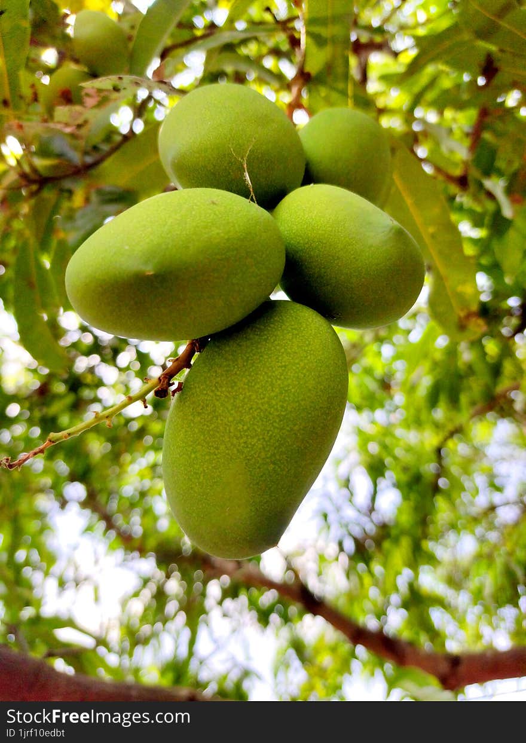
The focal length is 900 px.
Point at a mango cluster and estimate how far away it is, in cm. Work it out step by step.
Position in the image: (229, 284)
Opposite edges: (226, 556), (271, 103)
Apparent size = sqrt((271 - 226)^2 + (556 - 103)^2) = 455 px
Real size: about 16.7 cm
Distance = focal length * real size / apparent size = 900 * 16.7 / 455 = 33.0 cm
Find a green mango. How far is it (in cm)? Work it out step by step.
Position in the image: (254, 427)
Opposite edges: (205, 550), (303, 306)
Apparent size = sqrt((303 - 205)^2 + (550 - 306)^2) = 263 px
Real size: about 9.5 cm
Distance = focal length * real size / apparent size = 900 * 9.5 / 263 = 32.5 cm
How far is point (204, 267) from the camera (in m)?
0.312
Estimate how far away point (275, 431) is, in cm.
32.0
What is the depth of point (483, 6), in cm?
45.2
